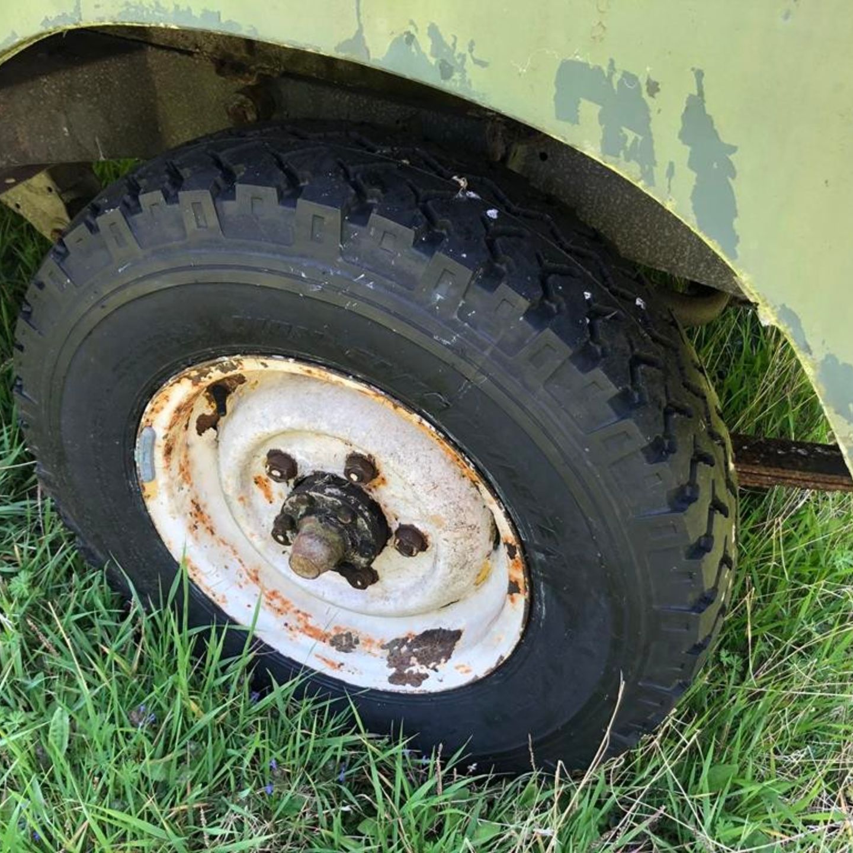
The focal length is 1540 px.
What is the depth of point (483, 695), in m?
1.56
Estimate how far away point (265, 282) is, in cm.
137.5
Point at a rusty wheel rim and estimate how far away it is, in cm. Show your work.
Position in the image: (336, 584)
Edge pixels: (152, 397), (510, 650)
Size in pixels = sqrt((510 - 152)**2 + (650 - 397)**2) = 438 px
Real size ~ 45.0 cm
Distance = focal length * real size / size in pixels = 1540 * 45.0 / 438 = 158.2 cm
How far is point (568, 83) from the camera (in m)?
1.13
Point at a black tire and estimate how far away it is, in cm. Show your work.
Position in the image: (442, 353)
Edge pixels: (90, 205), (721, 592)
Size in pixels = sqrt((721 - 90)**2 + (592 - 205)**2) = 740 px
Real size ~ 66.7 cm
Distance = focal length * real size / size in pixels = 1540 * 66.7 / 740 = 138.8 cm
